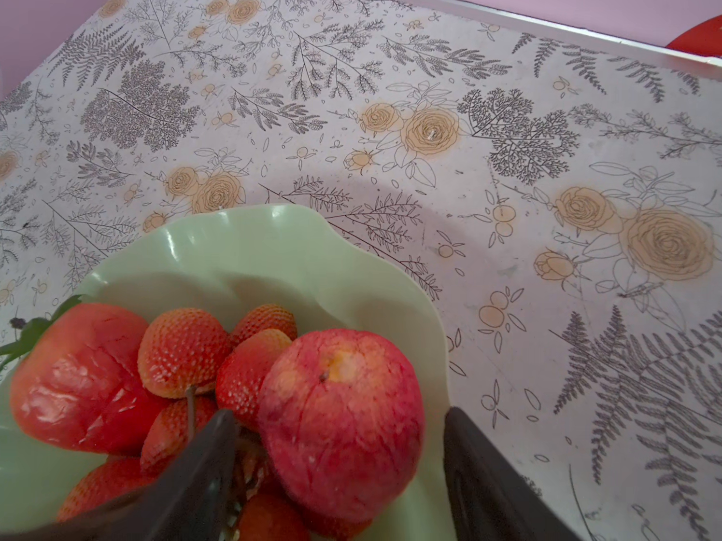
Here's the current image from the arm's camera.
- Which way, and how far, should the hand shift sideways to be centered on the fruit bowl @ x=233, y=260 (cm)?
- Approximately 5.6 cm to the left.
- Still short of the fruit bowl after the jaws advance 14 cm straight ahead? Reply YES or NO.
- NO
